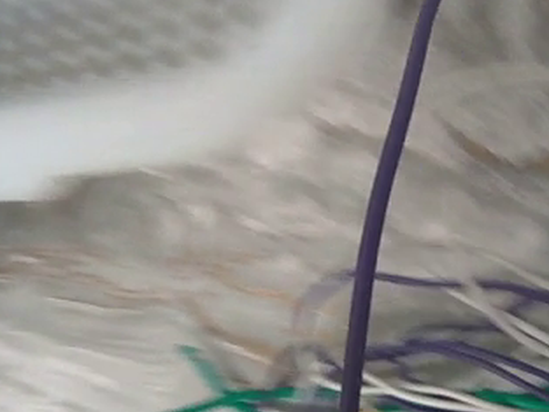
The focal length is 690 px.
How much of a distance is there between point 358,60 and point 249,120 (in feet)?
0.138

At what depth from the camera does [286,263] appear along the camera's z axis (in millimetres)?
213

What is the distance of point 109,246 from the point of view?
0.820 feet

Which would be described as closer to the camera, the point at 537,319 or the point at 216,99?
the point at 537,319

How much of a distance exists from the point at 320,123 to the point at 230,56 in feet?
0.122

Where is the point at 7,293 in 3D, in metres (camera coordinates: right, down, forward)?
(-0.102, 0.034, 0.275)

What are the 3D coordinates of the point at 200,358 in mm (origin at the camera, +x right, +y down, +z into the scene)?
(-24, 50, 228)

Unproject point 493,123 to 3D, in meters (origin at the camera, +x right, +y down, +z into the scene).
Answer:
(0.060, -0.023, 0.183)

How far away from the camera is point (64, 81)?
0.840 feet

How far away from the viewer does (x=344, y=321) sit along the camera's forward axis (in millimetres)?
202

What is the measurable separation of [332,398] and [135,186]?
101 mm

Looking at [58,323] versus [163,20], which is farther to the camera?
[58,323]

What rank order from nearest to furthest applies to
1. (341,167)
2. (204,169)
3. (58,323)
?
(341,167) < (204,169) < (58,323)

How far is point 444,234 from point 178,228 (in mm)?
92

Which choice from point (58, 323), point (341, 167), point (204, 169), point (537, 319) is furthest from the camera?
point (58, 323)

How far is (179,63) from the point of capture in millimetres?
231

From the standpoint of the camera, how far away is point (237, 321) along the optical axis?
0.221 meters

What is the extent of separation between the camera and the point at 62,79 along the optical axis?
0.842 feet

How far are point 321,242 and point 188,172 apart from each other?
5.5 cm

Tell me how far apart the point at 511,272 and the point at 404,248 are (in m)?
0.031

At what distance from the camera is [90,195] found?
0.255 meters

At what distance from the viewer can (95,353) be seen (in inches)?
9.86

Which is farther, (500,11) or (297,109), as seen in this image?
(297,109)
